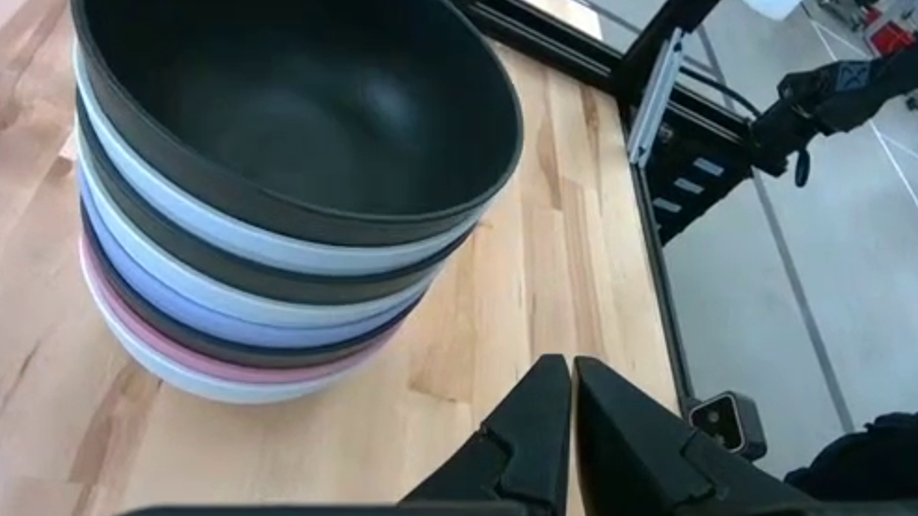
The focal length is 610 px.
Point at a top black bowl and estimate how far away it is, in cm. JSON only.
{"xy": [300, 84], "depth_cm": 26.4}
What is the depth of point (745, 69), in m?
3.276
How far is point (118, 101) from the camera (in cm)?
16.1
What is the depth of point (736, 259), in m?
2.273
